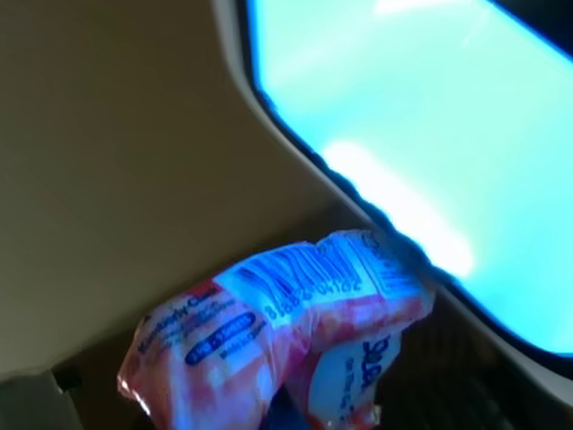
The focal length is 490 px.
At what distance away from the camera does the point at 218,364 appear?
7.4cm

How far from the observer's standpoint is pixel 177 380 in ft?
0.23

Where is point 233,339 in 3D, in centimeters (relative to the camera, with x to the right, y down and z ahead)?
(-0.9, 2.0, 7.8)

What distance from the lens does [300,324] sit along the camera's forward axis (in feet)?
0.29

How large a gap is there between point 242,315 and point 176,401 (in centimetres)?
1.8

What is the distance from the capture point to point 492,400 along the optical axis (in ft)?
1.71

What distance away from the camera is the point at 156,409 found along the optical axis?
0.227ft

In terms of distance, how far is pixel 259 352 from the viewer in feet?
0.26

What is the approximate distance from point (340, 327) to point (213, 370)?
0.094 feet

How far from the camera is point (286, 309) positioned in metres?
0.09

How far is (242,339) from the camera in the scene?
78mm

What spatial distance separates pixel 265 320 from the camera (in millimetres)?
83

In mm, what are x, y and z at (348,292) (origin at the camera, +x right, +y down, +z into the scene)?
(11, 15, 95)

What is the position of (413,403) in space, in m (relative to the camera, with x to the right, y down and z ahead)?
(0.133, 0.201, 0.546)
